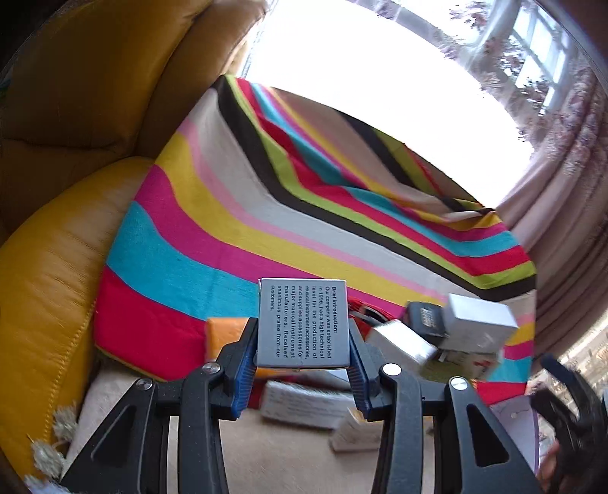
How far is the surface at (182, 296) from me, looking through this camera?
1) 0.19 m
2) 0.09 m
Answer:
1)
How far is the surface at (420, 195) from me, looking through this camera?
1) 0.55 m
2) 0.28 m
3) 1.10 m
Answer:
1)
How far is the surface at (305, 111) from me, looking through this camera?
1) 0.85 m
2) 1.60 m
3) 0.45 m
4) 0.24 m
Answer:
3)
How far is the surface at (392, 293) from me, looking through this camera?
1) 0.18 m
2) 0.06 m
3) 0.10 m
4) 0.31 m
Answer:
4)
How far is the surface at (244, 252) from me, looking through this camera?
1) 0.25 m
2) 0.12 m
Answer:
1)
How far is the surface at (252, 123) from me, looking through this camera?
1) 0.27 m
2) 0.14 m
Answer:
1)
